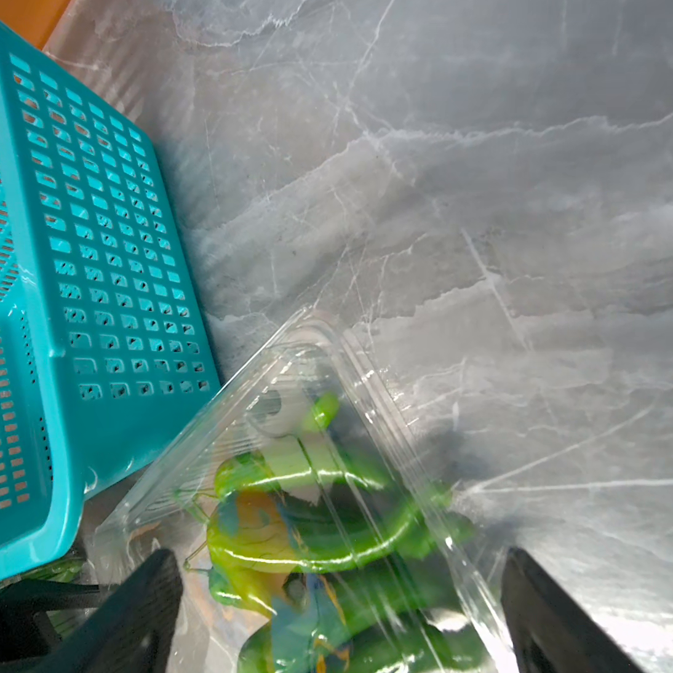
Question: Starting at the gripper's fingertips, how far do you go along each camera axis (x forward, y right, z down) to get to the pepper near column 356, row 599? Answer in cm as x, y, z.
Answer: (7.6, 0.7, 5.1)

